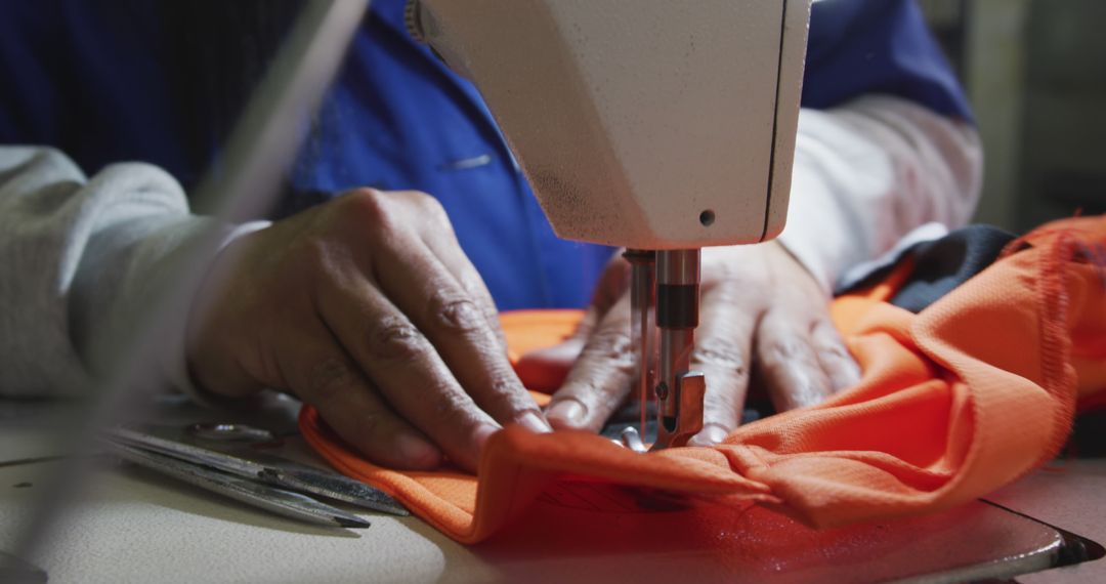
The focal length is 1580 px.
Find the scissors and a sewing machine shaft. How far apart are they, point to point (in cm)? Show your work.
Scissors: pixel (248, 472), depth ≈ 60.9 cm
Sewing machine shaft: pixel (674, 339), depth ≈ 59.8 cm
Gap across the image ≈ 17.2 cm
Depth gap = 60.9 − 59.8 = 1.1 cm
Straight-line distance = √(gap across the image² + depth gap²) = √(17.2² + 1.1²) = 17.2 cm
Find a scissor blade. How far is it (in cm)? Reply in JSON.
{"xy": [241, 488], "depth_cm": 59.6}
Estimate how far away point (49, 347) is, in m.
0.785
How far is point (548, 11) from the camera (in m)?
0.549
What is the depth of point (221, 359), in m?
0.736
